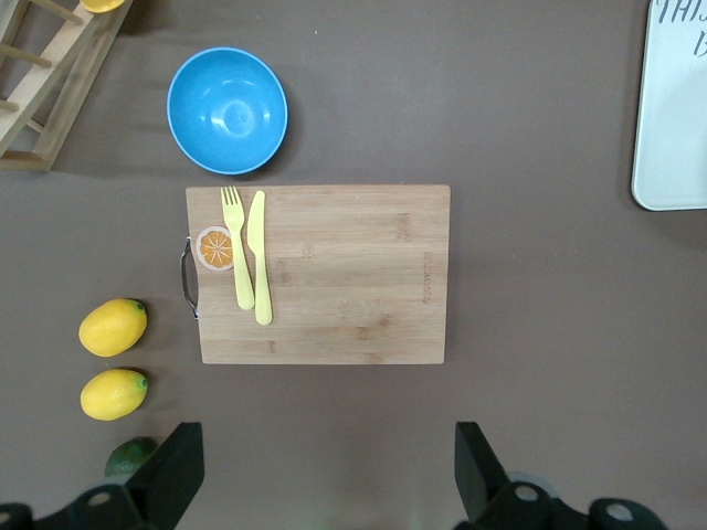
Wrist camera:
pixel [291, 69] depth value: 51cm
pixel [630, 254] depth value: 56cm
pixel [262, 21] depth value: 50cm
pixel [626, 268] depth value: 56cm
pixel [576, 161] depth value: 53cm
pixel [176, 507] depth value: 13cm
